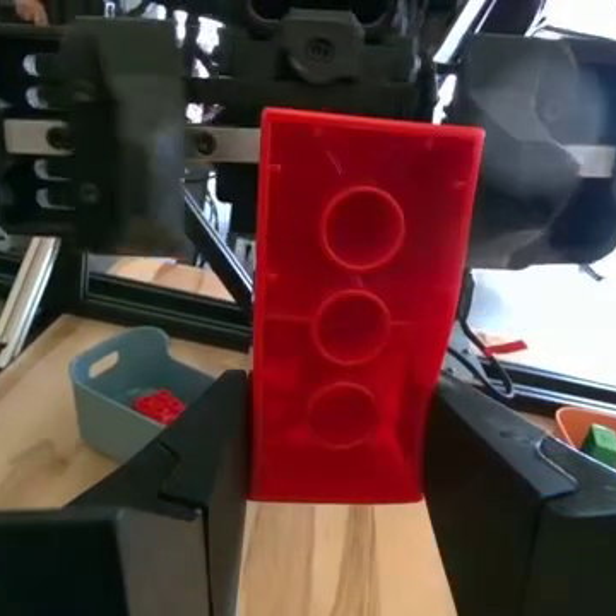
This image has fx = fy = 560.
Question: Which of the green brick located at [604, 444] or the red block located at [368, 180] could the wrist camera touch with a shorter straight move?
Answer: The red block

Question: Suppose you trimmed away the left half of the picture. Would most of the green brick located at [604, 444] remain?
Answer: Yes

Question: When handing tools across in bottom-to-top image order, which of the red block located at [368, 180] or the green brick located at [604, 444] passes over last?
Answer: The red block

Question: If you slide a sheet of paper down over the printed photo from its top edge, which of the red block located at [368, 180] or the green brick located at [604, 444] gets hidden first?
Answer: The red block

